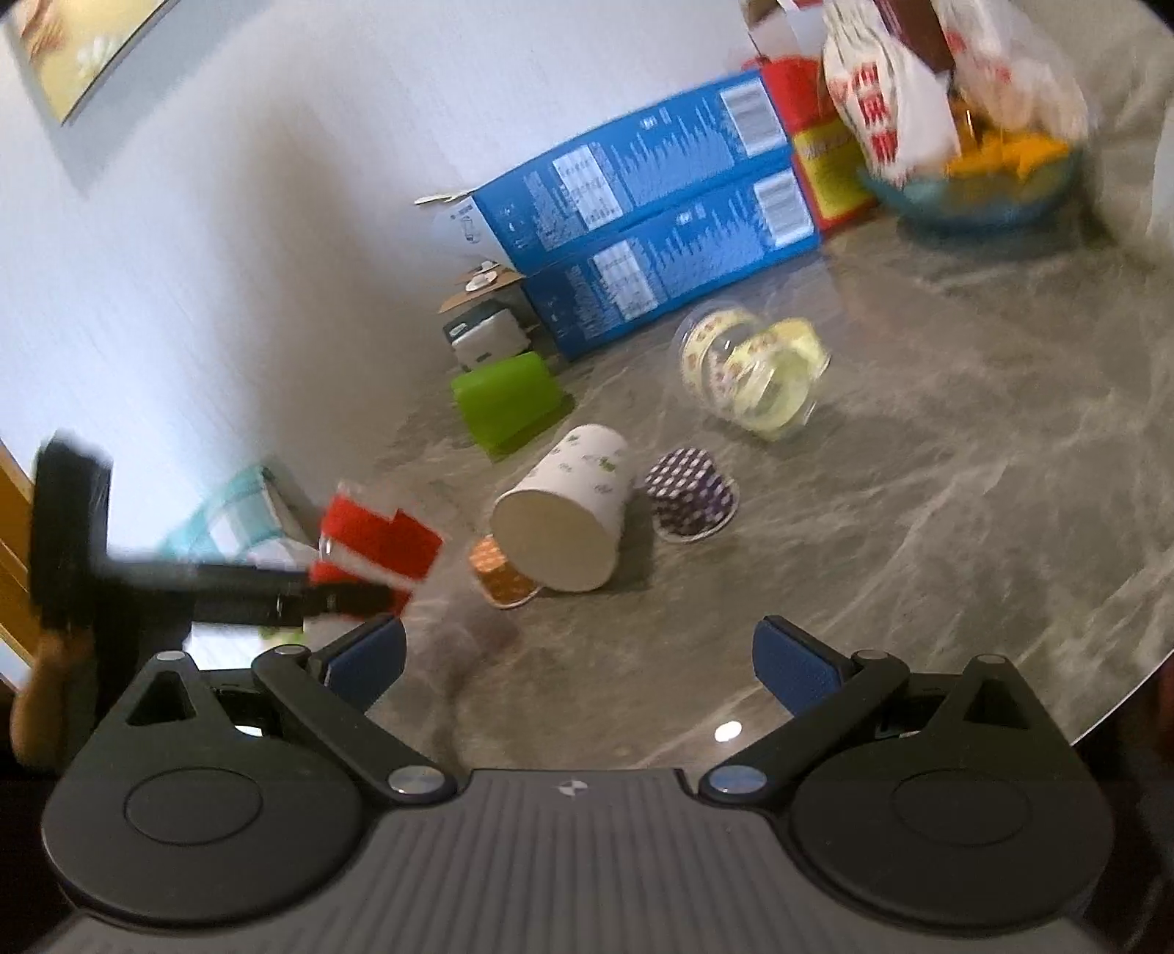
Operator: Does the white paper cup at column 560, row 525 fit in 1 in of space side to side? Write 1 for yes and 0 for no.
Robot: 0
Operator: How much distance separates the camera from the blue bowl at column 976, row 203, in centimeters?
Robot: Around 31.2 cm
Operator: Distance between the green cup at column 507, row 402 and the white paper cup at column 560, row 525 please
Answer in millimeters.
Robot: Around 223 mm
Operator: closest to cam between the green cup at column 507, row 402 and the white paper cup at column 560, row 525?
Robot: The white paper cup
